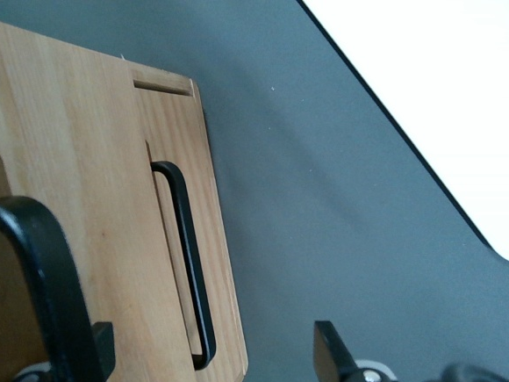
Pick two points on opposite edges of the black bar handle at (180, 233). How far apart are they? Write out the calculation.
Physical size ≈ 15.9 cm
Opposite edges: (165, 161), (208, 363)
Apparent size = √((208 - 165)² + (363 - 161)²) = 207 px
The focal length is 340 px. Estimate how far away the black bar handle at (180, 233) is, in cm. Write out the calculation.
Depth = focal length · physical size / apparent size = 340 · 15.9 / 207 = 26.1 cm
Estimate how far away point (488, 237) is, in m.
0.29
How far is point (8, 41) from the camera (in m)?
0.14
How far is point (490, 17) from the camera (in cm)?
25.7
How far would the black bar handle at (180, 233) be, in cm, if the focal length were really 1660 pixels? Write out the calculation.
Depth = focal length · physical size / apparent size = 1660 · 15.9 / 207 = 127.5 cm
